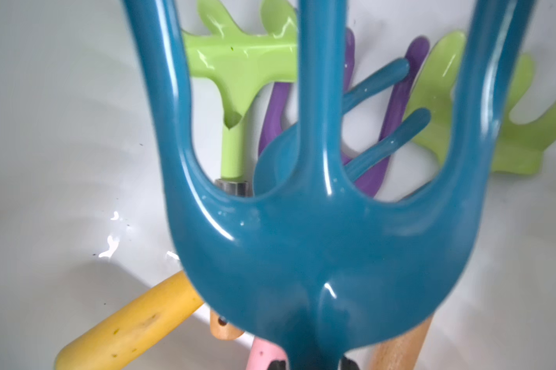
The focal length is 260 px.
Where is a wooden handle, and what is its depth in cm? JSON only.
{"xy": [135, 327], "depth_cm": 12.6}
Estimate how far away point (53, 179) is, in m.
0.138
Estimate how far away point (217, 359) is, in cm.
18.0
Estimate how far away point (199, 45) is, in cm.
14.2
